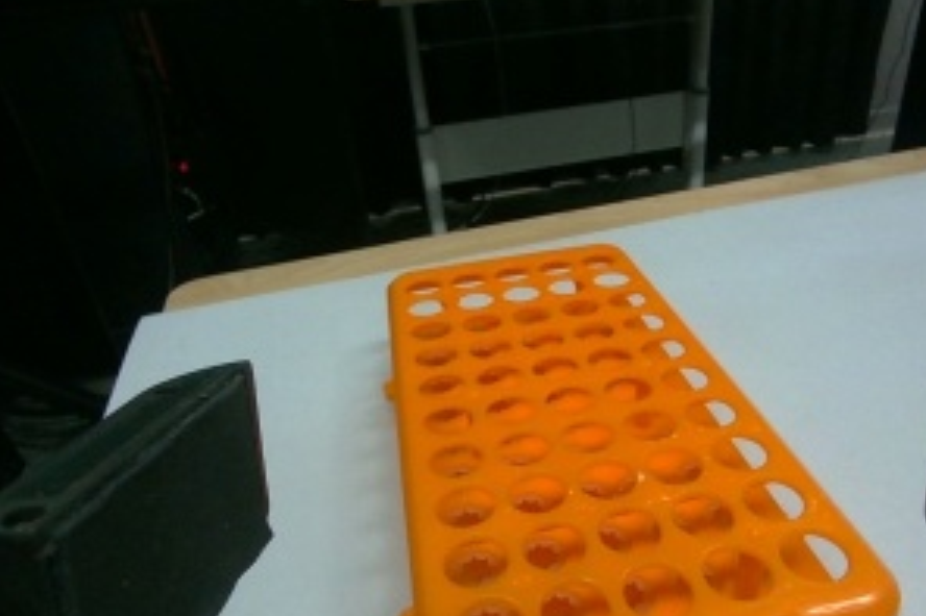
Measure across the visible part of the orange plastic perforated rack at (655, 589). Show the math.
Actual span ≈ 12.7 cm
Opposite edges: (406, 499), (815, 483)
Span in the image = √((815 − 406)² + (499 − 483)²) = 409 px
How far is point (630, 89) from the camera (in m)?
2.06
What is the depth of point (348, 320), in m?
0.42
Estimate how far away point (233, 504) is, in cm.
8.1
